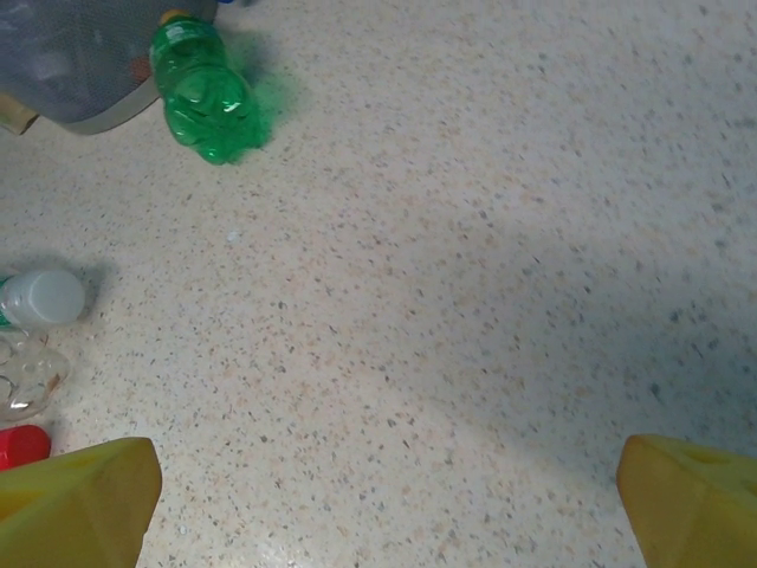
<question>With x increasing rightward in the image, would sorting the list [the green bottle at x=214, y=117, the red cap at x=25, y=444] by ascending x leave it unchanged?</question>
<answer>No</answer>
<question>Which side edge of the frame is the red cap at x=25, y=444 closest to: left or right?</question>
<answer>Left</answer>
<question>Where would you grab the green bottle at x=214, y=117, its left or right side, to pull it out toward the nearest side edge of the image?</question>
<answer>Left</answer>
